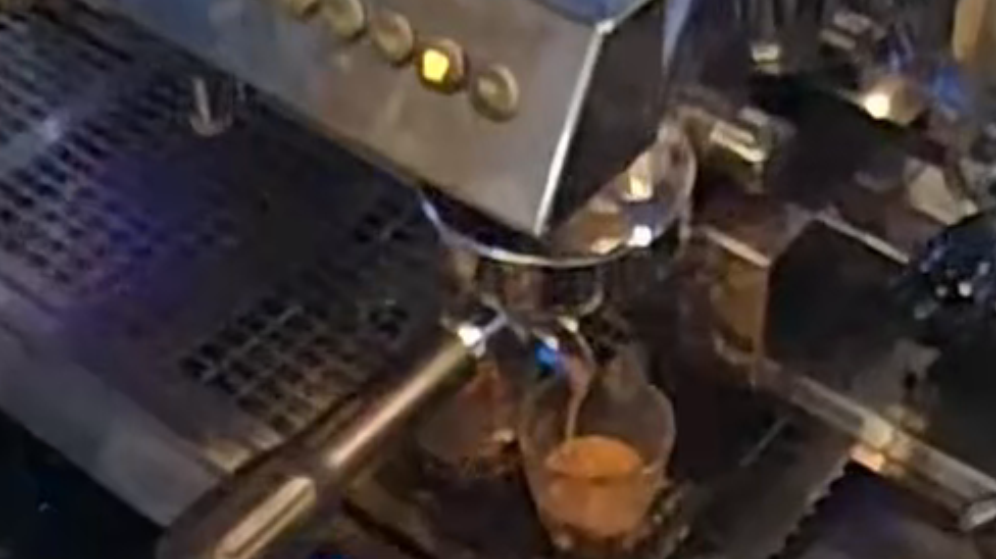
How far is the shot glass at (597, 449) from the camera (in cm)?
60.9
